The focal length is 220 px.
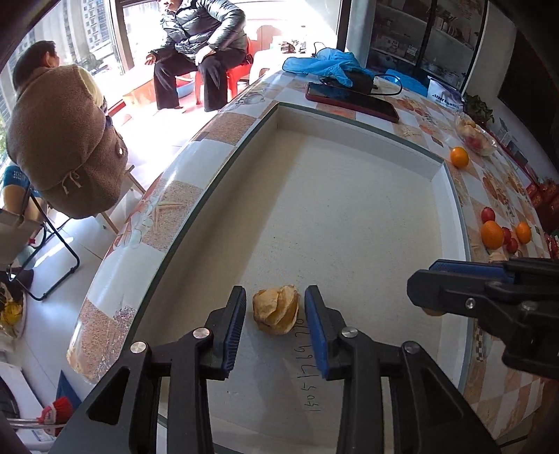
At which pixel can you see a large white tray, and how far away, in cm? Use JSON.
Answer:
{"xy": [349, 196], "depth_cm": 18.2}

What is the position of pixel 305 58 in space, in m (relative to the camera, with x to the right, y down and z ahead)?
(0.062, -0.358, 0.314)

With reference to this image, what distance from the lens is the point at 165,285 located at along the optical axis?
0.11m

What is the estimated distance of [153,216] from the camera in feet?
0.52

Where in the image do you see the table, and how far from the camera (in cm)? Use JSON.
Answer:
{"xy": [181, 200], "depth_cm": 16.8}

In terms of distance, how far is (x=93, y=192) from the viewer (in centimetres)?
50.4

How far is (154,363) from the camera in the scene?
6.2 centimetres

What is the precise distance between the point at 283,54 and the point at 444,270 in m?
1.18

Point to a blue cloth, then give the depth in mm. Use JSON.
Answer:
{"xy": [328, 66], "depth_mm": 301}

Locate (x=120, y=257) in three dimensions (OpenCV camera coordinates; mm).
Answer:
(-123, 16, 140)

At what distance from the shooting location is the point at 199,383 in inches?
2.13

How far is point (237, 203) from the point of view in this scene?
17.3 cm

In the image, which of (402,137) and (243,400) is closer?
(243,400)

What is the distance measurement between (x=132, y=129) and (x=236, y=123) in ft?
5.03

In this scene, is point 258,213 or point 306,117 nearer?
point 258,213

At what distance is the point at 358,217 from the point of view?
0.17 m

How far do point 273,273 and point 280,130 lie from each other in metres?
0.17

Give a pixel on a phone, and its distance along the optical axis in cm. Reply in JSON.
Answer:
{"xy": [351, 102], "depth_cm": 27.8}

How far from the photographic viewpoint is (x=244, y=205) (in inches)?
6.77

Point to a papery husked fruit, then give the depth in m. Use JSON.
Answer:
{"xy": [277, 309], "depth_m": 0.111}

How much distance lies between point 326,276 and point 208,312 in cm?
8.3

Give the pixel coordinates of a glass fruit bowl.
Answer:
(475, 134)

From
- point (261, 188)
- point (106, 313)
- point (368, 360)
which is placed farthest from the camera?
point (261, 188)
